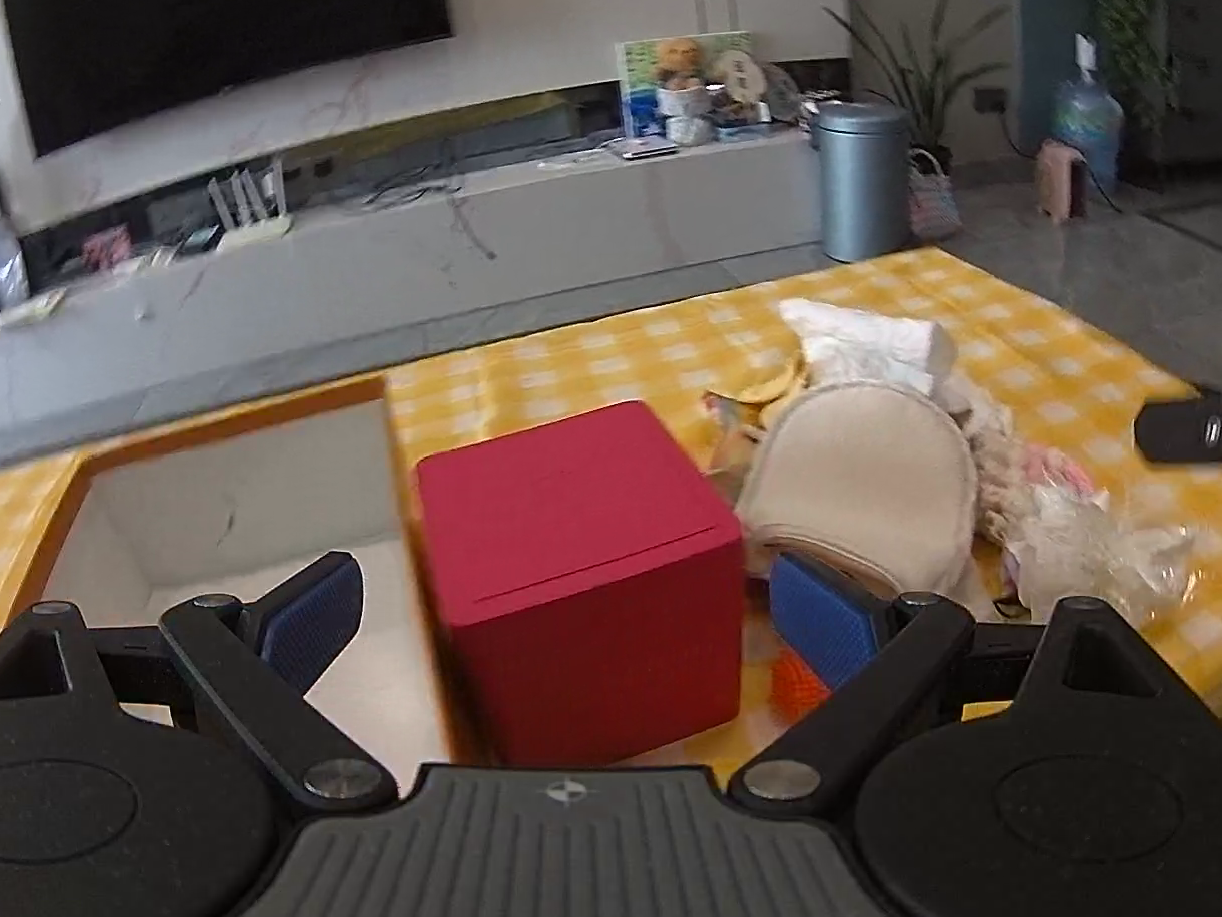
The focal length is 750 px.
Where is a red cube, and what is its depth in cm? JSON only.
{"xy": [586, 562], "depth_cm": 27.2}
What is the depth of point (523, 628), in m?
0.259
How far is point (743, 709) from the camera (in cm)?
32.7
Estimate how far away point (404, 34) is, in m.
1.680
